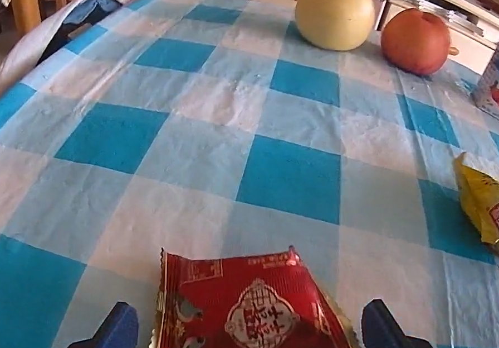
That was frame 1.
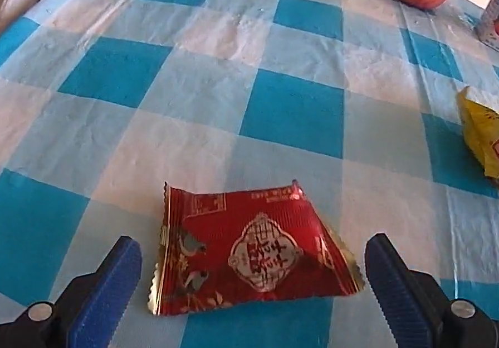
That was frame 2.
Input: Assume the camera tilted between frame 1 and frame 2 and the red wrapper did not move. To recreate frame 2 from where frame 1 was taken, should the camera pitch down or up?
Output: Down.
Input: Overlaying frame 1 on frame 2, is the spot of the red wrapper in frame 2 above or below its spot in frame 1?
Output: Above.
